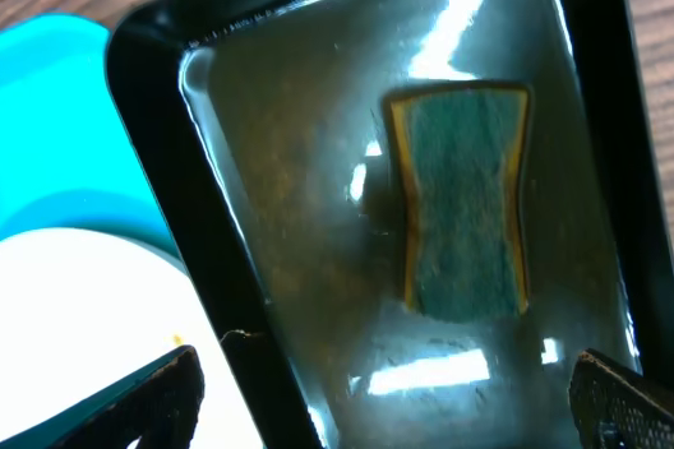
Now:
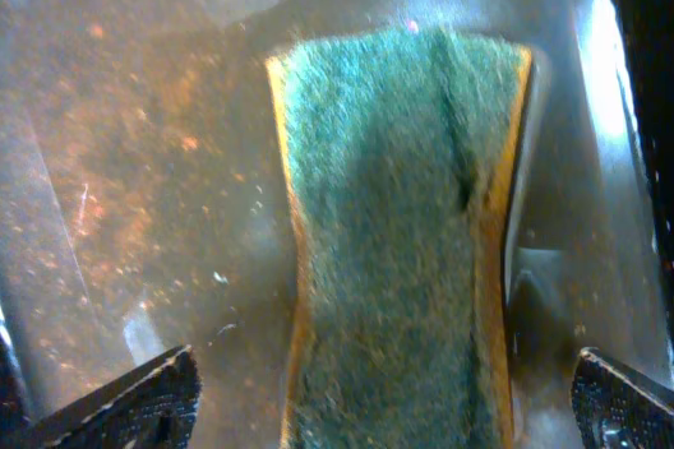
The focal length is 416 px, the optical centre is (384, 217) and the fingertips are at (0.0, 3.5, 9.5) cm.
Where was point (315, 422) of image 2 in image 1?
[425, 280]
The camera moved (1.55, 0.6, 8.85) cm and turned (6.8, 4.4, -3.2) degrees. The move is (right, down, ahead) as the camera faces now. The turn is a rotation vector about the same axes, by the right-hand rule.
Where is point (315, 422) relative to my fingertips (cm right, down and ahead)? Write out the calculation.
Match in image 1: (425, 280)
Lens distortion: small
With the camera's turn undone = (425, 280) rotated by (-6.8, -4.4, 3.2) degrees = (388, 333)
Disparity in y = 333 − 422 = -89 px
Pixels from centre = 333 − 217 = 116 px
Depth = (focal length × move down − pixels from centre × move ahead) / disparity = (416 × 0.6 − 116 × 8.85) / (-89) = (249.6 − 1026.6) / (-89) = -777 / (-89) = 8.7 cm
Right of the camera = (x − centre x) × depth / focal length = (315 − 384) × 8.7 / 416 = -1.4 cm
Down from the camera = (y − centre y) × depth / focal length = (422 − 217) × 8.7 / 416 = 4.3 cm
From the fingertips = (right, down, depth) − fingertips = (-1.4, 4.3, 8.7) − (0.0, 3.5, 9.5) = (-1.4, 0.8, -0.8) cm
If I closed now, would that point be between the fingertips? yes
